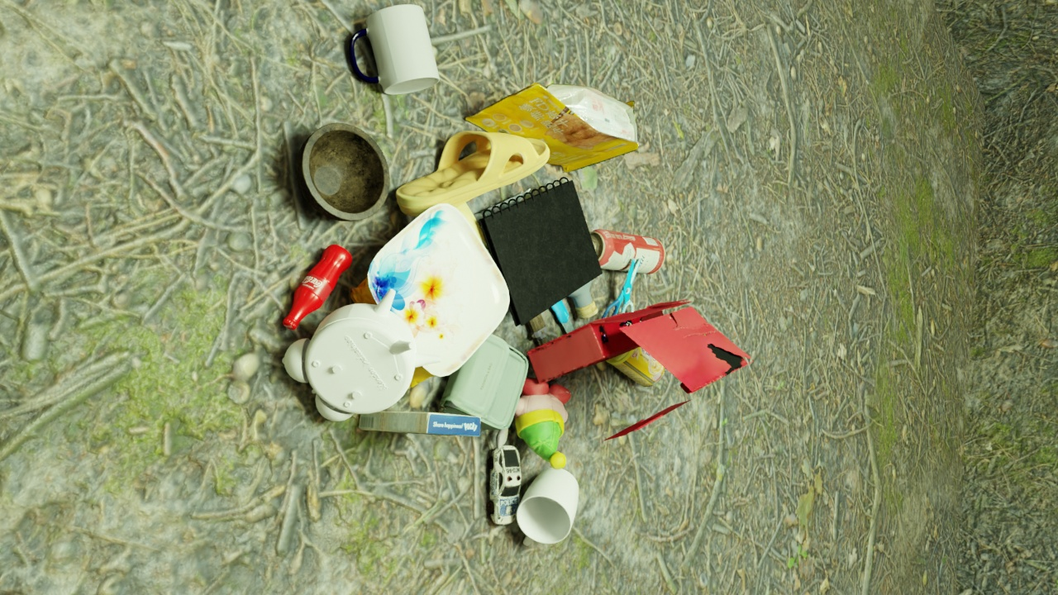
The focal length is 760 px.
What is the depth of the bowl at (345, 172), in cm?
95.0
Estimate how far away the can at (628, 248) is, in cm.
132.0
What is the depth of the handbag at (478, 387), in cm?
107.4
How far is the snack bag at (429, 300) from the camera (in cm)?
103.0
